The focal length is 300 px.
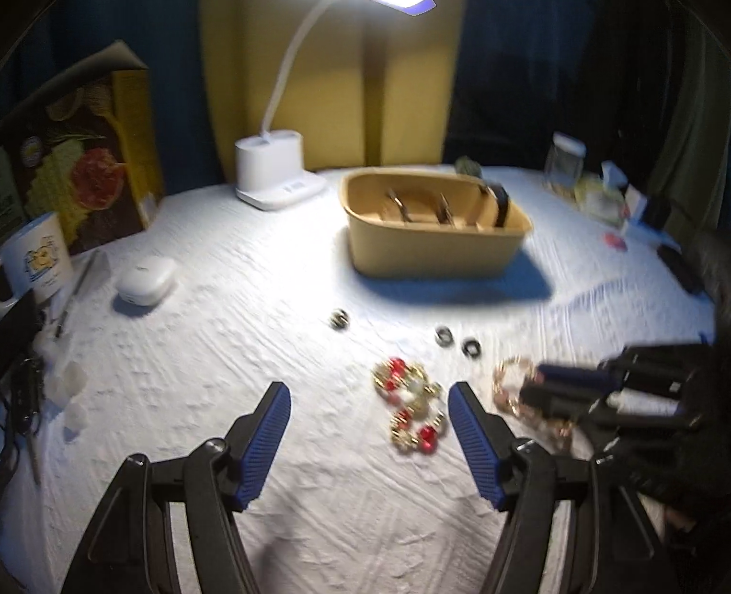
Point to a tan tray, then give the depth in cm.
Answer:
(434, 257), 22.1 cm

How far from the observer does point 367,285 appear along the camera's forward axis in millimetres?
235

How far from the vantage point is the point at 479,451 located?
0.261 ft

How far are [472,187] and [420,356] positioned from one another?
20.5cm

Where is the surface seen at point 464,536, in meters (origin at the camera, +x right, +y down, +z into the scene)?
(0.050, 0.119, 0.105)

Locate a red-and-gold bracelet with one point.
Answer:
(412, 405)

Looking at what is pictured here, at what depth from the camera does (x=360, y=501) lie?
0.393 feet

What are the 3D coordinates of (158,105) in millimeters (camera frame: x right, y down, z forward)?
(-301, -285, 281)

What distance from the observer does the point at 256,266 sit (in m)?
0.246

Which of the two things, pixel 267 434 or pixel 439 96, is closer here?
pixel 267 434

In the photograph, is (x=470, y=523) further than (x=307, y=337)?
No

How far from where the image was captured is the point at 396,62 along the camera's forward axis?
0.325 meters

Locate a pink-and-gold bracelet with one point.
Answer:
(513, 377)

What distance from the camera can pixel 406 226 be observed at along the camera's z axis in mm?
197

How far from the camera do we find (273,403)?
0.099 metres

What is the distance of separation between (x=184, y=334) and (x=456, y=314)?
0.206 meters

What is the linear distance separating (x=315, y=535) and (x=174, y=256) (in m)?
0.276

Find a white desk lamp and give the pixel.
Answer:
[276,176]

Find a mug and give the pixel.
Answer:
(34, 267)

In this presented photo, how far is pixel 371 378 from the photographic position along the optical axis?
0.573ft

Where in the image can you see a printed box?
(84, 166)

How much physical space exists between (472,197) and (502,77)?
0.381 meters

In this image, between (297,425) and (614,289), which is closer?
(297,425)
